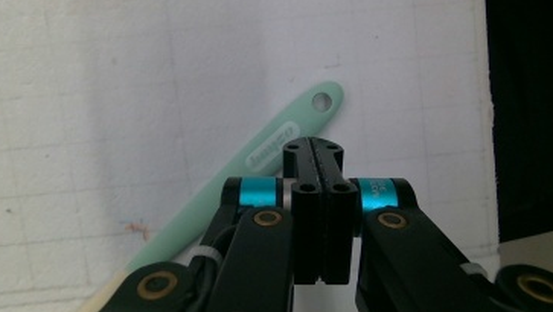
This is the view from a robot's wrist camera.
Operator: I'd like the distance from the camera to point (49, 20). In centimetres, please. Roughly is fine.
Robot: About 13 cm.
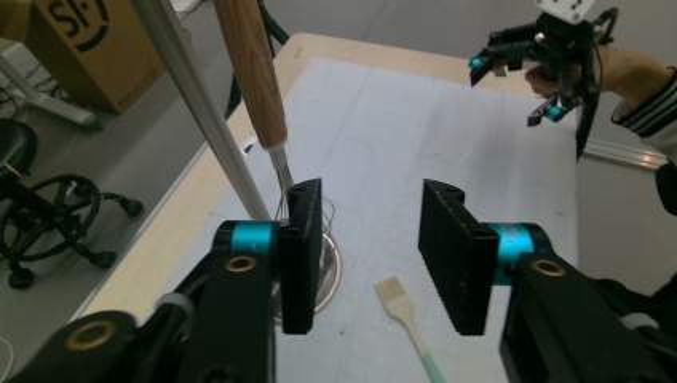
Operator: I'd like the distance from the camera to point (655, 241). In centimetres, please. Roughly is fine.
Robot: About 112 cm.
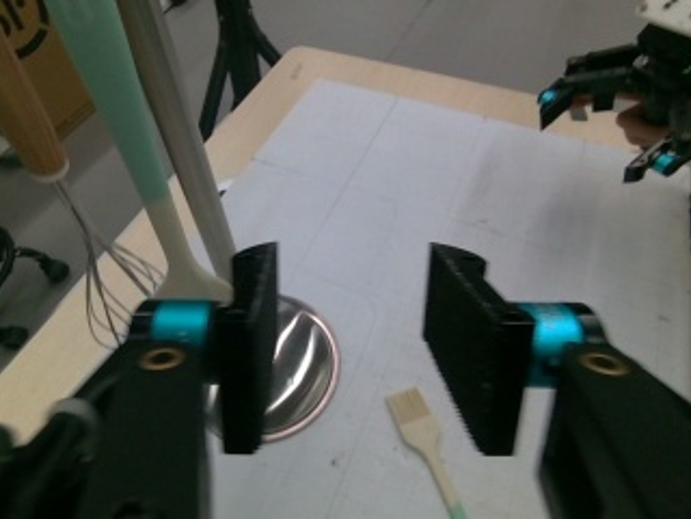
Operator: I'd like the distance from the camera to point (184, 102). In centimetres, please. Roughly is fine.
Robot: About 21 cm.
